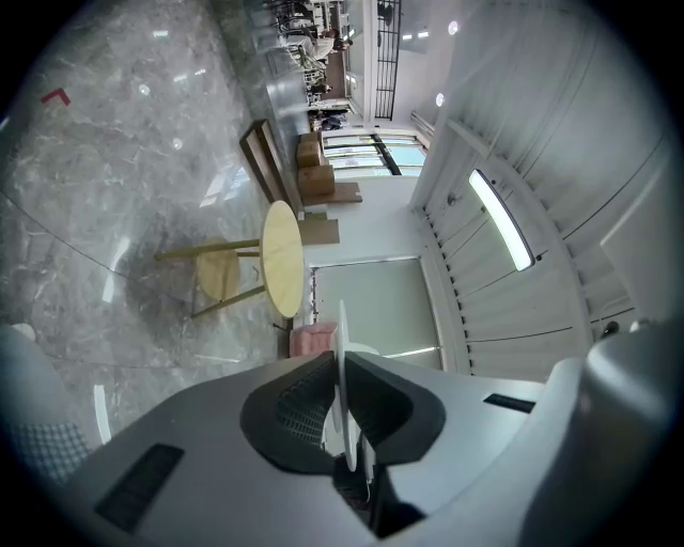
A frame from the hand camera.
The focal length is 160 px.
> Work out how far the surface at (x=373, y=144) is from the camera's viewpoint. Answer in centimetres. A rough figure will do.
approx. 469 centimetres
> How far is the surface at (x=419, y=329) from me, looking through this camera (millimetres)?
approx. 2399 millimetres
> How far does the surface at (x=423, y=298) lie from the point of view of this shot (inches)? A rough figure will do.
approx. 102 inches
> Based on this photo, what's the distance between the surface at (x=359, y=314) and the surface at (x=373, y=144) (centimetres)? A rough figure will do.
approx. 566 centimetres
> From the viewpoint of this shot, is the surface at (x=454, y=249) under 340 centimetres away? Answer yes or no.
yes
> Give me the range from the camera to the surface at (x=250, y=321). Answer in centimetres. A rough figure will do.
approx. 143 centimetres
